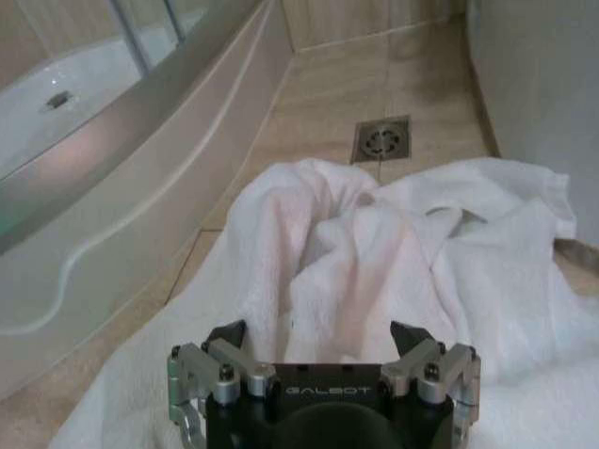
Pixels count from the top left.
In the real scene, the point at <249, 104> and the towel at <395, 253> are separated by 43.9 cm, point to point.
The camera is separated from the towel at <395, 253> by 33.4 cm.
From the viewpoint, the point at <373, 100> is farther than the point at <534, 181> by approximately 28.8 cm.
